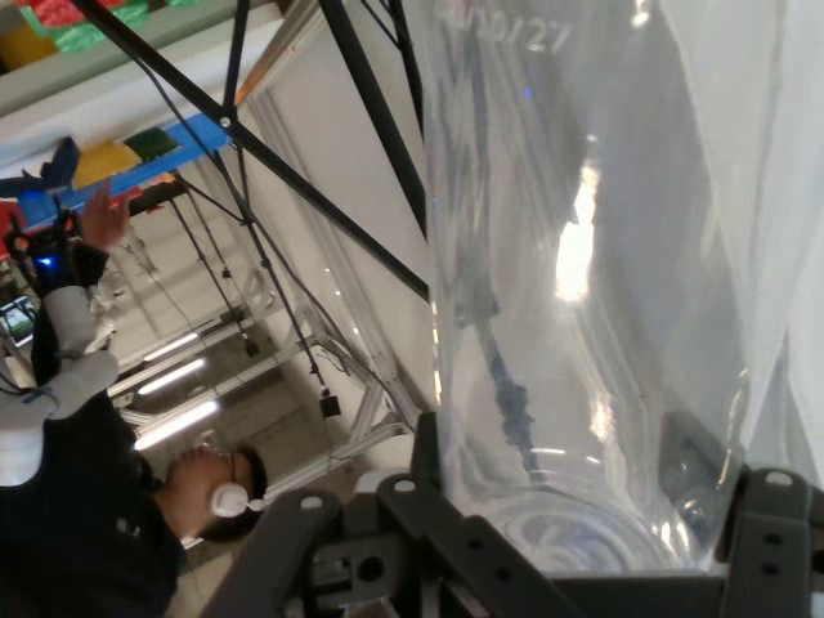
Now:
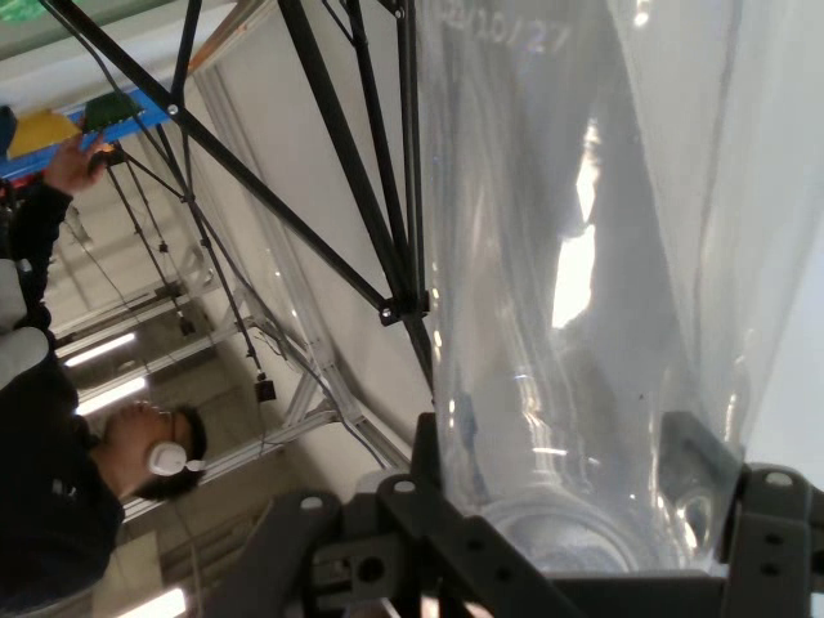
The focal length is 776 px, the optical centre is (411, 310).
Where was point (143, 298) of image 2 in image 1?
[209, 323]
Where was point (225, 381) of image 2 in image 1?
[292, 401]
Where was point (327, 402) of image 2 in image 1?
[392, 415]
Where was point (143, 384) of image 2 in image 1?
[213, 407]
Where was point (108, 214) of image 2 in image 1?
[173, 244]
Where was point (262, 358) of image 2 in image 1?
[325, 375]
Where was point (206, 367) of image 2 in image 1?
[272, 388]
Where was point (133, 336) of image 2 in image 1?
[201, 362]
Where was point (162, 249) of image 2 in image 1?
[226, 274]
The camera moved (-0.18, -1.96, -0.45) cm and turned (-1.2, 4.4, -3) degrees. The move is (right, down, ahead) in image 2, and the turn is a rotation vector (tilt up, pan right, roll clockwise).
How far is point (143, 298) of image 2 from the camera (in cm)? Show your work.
In image 1: (209, 323)
Lens distortion: small
Without the rotation = (209, 323) rotated by (1.2, -4.4, 3) degrees = (144, 294)
Shift in y = 294 − 298 = -4 px, too small to triangulate
Depth by eye ≈ 497.9 cm
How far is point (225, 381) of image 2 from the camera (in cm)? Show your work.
In image 1: (292, 401)
Lens distortion: small
Without the rotation = (292, 401) rotated by (1.2, -4.4, 3) degrees = (226, 378)
Shift in y = 378 − 381 = -3 px, too small to triangulate
Depth by eye ≈ 479.2 cm
